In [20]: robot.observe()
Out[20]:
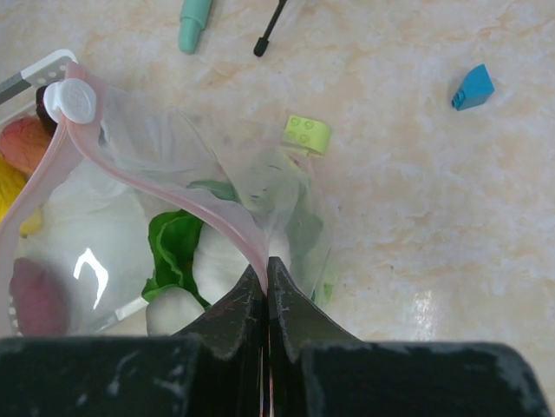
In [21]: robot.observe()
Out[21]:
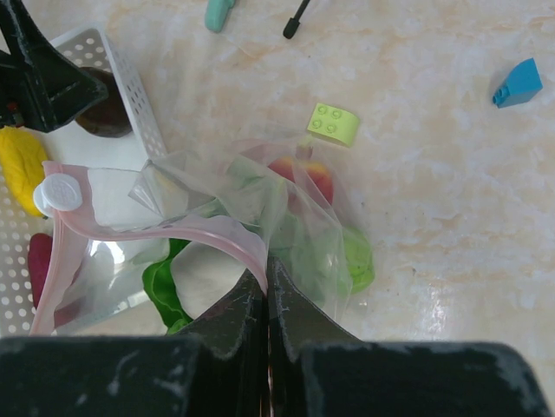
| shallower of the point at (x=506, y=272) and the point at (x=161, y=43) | the point at (x=506, y=272) |
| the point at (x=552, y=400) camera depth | 33.6 cm |
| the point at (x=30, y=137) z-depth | 45.7 cm |
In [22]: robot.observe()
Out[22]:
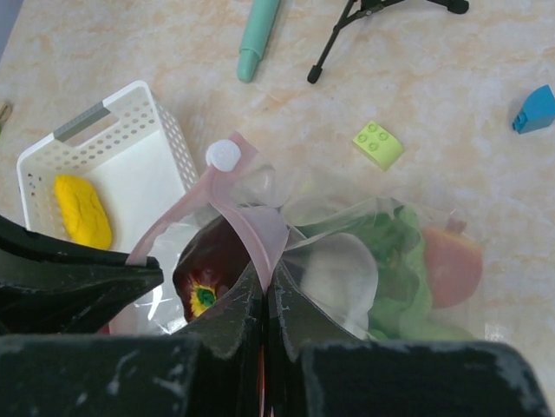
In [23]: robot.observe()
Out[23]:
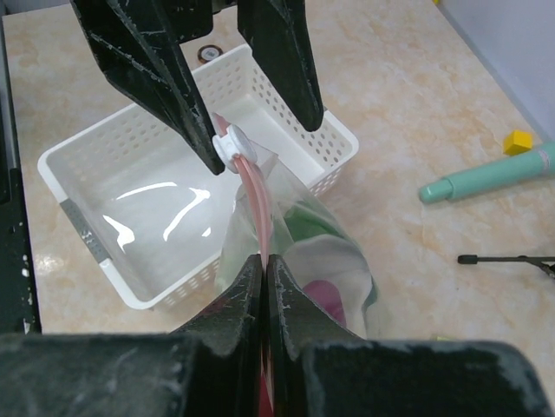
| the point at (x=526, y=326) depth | 43.2 cm |
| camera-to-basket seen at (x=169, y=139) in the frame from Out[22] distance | 43.1 cm |
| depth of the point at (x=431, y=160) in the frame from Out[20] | 40.7 cm |
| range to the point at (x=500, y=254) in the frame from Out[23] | 46.9 cm |
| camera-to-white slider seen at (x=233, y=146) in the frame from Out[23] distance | 13.7 cm |
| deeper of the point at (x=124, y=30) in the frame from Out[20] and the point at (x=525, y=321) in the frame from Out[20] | the point at (x=124, y=30) in the frame from Out[20] |
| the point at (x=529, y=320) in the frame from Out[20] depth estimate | 36.5 cm |
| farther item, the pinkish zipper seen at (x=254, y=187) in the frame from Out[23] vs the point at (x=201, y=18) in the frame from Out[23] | the point at (x=201, y=18) in the frame from Out[23] |
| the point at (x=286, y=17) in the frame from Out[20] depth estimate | 46.6 cm |
